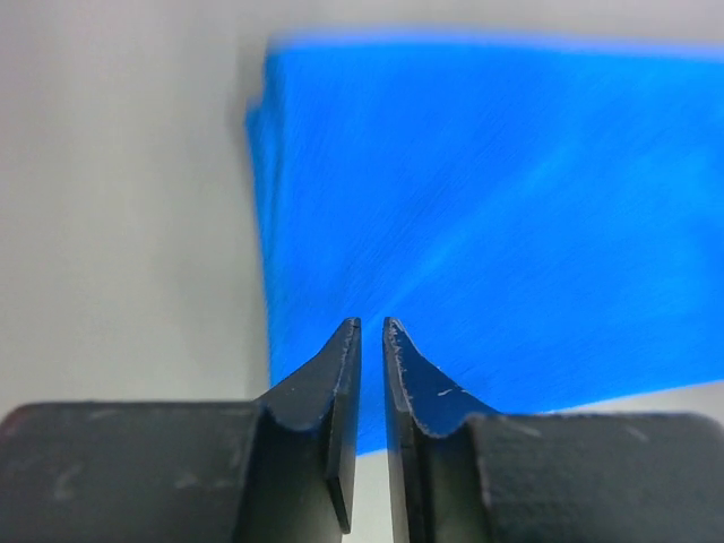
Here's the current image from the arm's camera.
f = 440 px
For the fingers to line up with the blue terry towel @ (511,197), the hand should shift 0.065 meters right.
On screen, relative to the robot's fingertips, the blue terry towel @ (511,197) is higher.
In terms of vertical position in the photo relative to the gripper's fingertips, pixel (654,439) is further down.
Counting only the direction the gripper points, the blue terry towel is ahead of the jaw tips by 0.077 meters.
